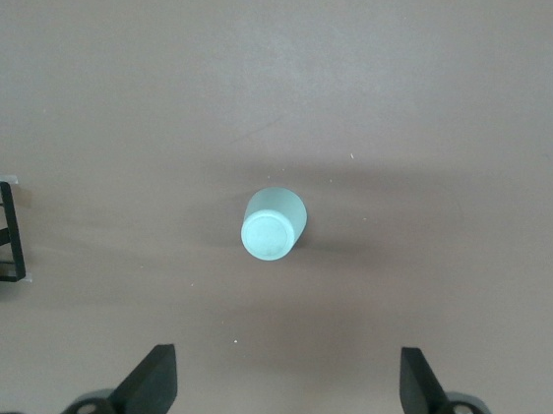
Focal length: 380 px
Operator: What depth does the camera see the light blue cup at?
1: 39.8 centimetres 2: 23.9 centimetres
Robot: 1
Operator: To center the gripper's aim on the light blue cup, which vertical direction in the camera picture?
1: up 2: down
Robot: 1
Operator: Estimate the left/right move needed to align the gripper with the light blue cup.
1: right: 3.2 centimetres 2: left: 3.2 centimetres
Robot: 2
